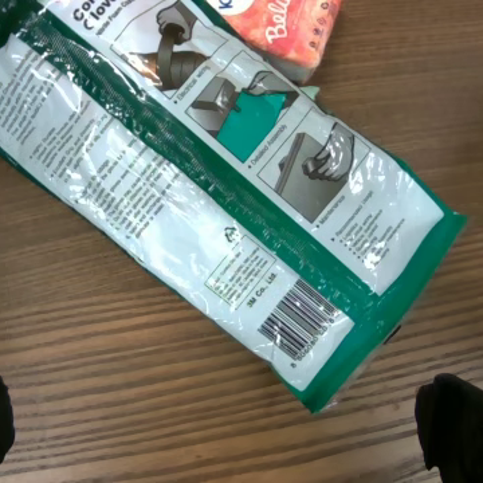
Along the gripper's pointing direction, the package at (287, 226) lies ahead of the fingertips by 13.5 centimeters.
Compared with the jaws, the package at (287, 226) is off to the right.
